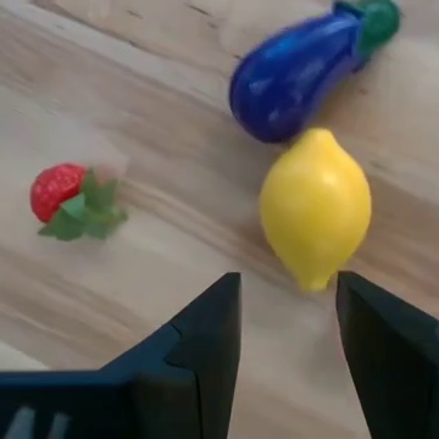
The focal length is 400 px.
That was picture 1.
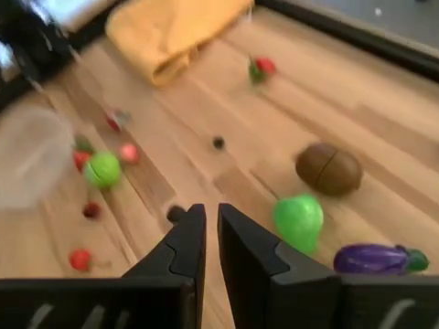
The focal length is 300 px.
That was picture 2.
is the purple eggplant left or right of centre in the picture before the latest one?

Right.

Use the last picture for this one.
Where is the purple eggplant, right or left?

Right.

